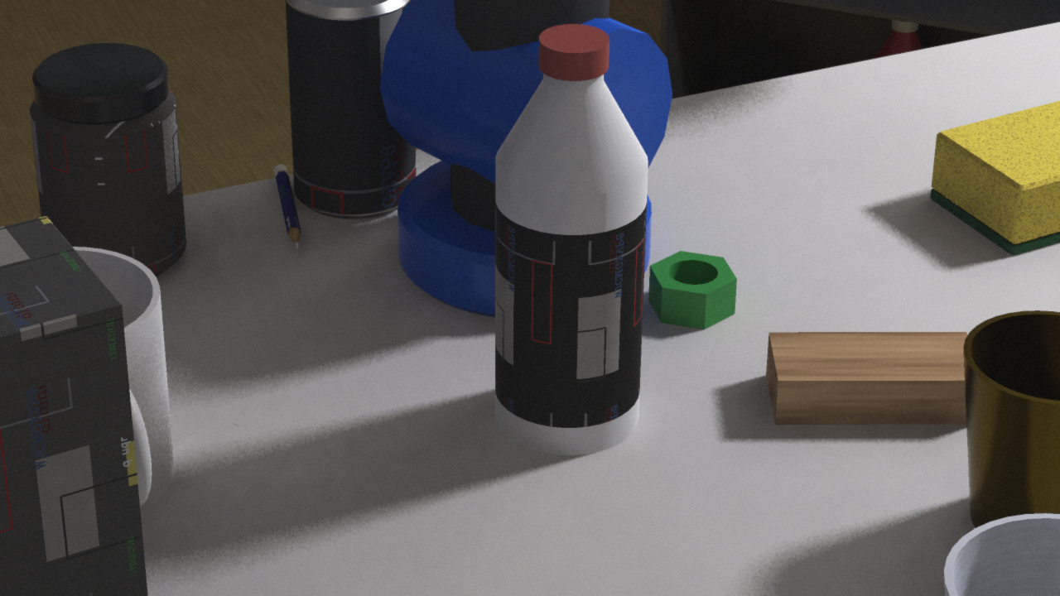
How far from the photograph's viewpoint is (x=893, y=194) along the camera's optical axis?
4.342 ft

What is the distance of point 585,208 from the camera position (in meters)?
1.039

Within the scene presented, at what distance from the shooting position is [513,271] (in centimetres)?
106.7

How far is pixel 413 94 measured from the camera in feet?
3.926

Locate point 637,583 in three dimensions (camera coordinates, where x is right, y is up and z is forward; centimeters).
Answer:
(4.5, -12.0, 102.1)

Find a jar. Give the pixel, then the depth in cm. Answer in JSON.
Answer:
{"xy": [110, 151], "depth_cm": 118.5}

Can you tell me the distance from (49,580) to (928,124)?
0.694 meters

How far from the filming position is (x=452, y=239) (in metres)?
1.204

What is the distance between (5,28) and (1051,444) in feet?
7.846

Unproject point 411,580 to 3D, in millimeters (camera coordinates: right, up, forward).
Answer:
(-50, -119, 1022)

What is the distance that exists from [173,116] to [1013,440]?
1.487ft

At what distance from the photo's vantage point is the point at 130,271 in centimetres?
106.9

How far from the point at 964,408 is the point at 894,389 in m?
0.035

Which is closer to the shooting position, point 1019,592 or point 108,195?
point 1019,592

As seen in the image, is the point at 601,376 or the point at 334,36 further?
the point at 334,36

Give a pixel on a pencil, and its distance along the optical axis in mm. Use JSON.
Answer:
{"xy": [287, 203], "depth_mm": 1294}

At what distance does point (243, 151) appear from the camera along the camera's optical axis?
2880mm

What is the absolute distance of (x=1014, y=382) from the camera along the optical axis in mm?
1061
